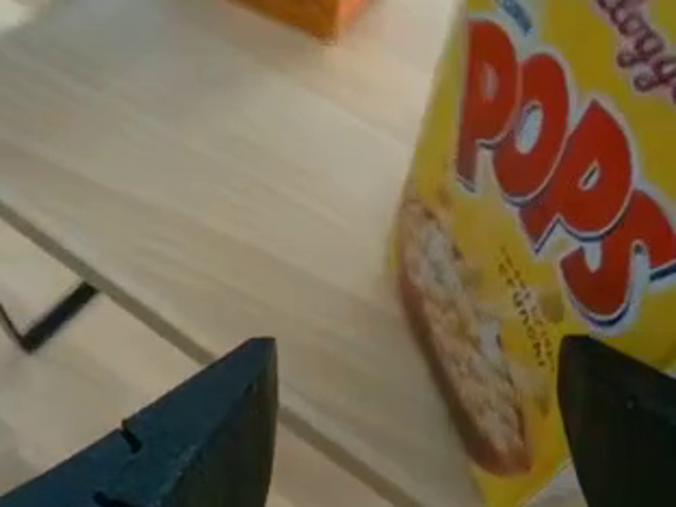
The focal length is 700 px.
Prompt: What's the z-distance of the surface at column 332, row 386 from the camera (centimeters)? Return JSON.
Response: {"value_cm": 16.9}

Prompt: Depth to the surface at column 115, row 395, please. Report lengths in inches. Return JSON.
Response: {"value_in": 12.6}

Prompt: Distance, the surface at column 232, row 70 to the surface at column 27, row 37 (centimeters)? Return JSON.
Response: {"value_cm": 6.8}

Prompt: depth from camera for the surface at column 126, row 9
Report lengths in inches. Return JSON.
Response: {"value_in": 9.5}

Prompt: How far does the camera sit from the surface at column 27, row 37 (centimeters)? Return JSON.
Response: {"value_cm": 23.1}

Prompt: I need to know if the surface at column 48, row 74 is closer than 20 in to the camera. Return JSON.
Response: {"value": true}

